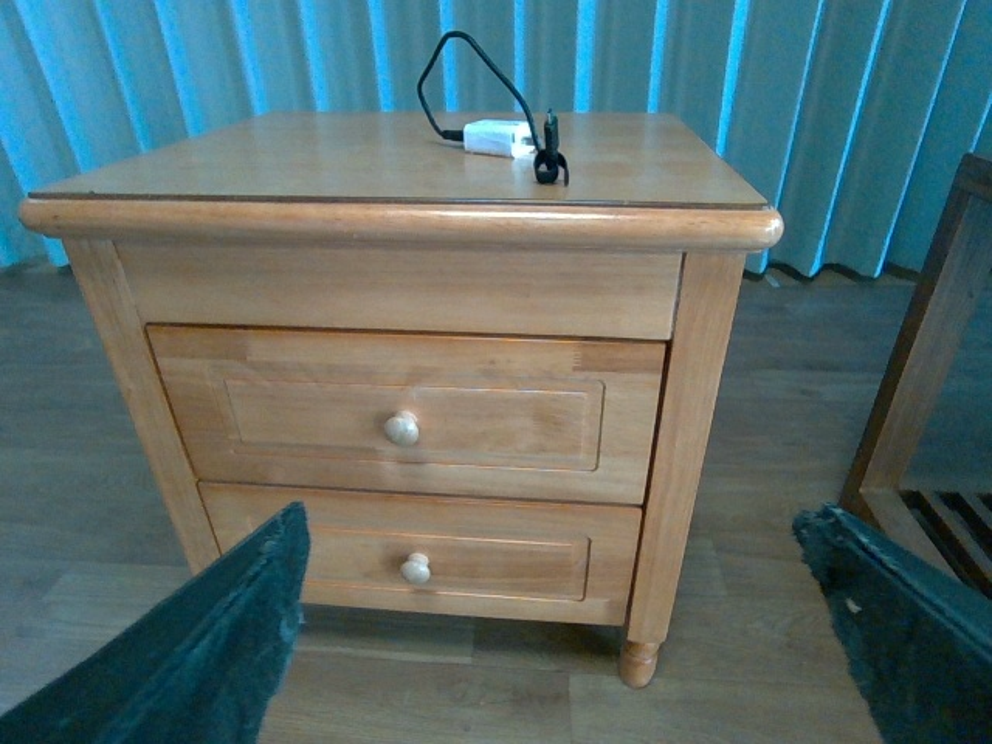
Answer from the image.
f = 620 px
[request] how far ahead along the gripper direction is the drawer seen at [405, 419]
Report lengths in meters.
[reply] 0.297 m.
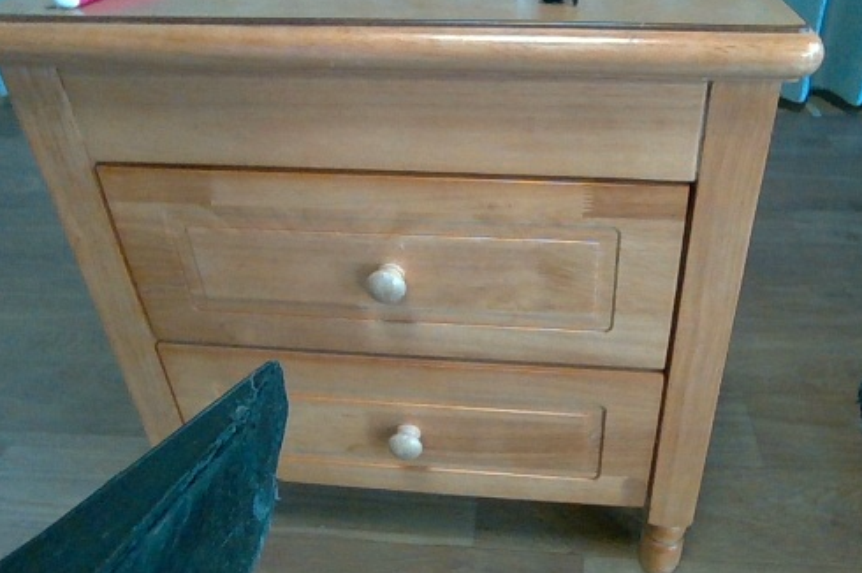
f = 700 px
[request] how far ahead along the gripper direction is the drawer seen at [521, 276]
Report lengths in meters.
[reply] 0.299 m.
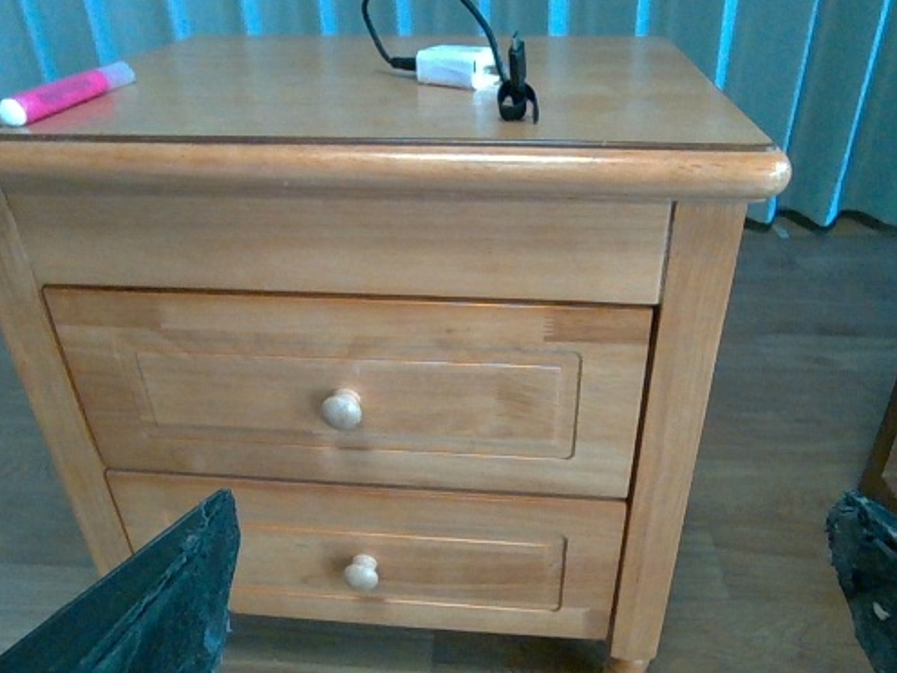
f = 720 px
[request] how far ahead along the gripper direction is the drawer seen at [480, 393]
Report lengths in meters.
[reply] 0.298 m.
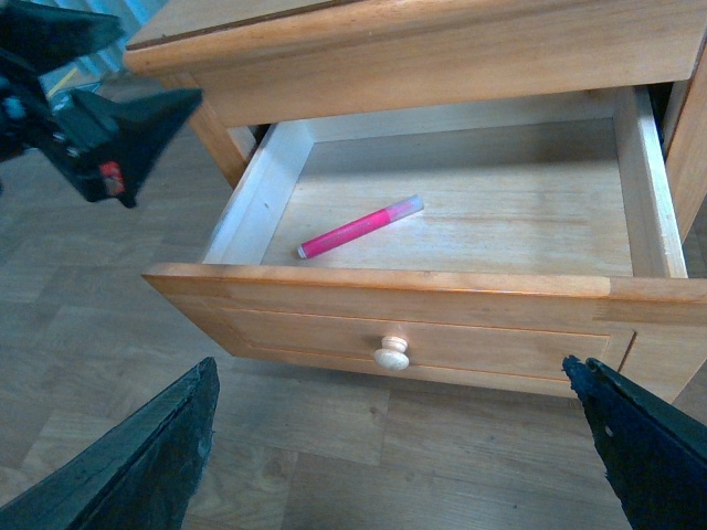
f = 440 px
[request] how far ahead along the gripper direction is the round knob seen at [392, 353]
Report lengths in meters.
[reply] 0.157 m.
